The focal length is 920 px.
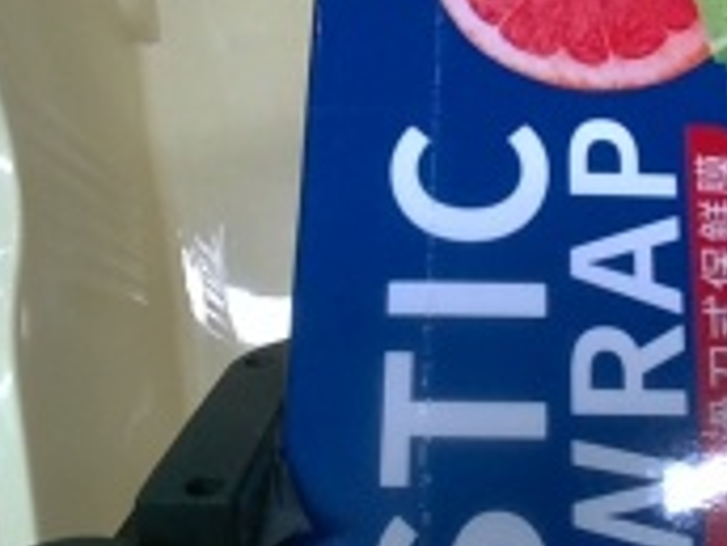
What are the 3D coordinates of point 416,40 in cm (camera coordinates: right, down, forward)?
(0.6, -2.4, 9.7)

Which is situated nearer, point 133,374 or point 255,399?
point 255,399

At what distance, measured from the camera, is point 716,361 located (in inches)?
3.24

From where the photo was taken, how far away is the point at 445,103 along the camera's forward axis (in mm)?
94

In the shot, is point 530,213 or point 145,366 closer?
point 530,213

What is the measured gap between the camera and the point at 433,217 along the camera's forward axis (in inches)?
3.54

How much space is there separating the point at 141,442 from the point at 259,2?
19.0 centimetres

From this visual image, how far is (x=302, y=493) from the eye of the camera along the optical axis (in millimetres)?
83

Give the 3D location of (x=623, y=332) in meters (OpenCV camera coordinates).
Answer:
(0.025, 0.006, 0.084)

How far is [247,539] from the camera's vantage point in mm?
74

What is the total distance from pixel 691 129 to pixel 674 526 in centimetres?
4.0

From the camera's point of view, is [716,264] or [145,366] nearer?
[716,264]

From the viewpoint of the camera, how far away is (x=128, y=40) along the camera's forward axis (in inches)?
15.00

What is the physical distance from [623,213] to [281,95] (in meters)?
0.311

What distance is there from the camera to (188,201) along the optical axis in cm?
37.8

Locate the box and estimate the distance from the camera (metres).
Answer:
(555, 450), 0.081 metres

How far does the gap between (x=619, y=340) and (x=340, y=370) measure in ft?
0.086

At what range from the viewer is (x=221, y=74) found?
0.388m
